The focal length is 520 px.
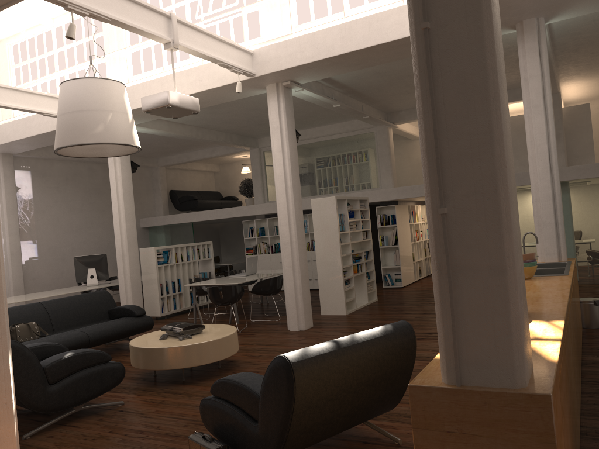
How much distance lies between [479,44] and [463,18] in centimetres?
16

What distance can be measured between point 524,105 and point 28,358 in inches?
308

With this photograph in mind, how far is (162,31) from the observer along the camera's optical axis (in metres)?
7.73

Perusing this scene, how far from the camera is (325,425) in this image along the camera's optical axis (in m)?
4.08

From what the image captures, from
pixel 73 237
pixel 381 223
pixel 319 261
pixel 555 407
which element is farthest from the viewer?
pixel 73 237

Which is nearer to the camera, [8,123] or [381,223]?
[8,123]

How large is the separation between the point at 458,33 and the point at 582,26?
28.9 ft

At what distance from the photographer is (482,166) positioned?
101 inches

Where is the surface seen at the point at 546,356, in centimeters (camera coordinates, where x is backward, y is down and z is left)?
(-301, 77, -143)

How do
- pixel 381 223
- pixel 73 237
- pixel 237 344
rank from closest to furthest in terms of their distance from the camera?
pixel 237 344, pixel 381 223, pixel 73 237

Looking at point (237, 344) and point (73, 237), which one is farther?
point (73, 237)

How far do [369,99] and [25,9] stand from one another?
9320 millimetres

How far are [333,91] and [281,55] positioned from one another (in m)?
3.26

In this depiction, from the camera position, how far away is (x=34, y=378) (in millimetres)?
5732

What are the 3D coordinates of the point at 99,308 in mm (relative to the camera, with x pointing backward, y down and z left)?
(-10468, 1694, 4031)

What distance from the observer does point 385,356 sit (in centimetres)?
432

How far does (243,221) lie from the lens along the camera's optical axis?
1818 centimetres

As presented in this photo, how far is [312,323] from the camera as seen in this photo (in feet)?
35.0

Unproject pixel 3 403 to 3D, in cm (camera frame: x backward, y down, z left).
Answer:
(-504, 174, 288)

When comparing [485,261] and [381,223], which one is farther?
[381,223]

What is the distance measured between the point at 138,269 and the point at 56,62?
6.35 meters

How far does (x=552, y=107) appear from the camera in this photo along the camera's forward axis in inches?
319

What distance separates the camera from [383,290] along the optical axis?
15397mm
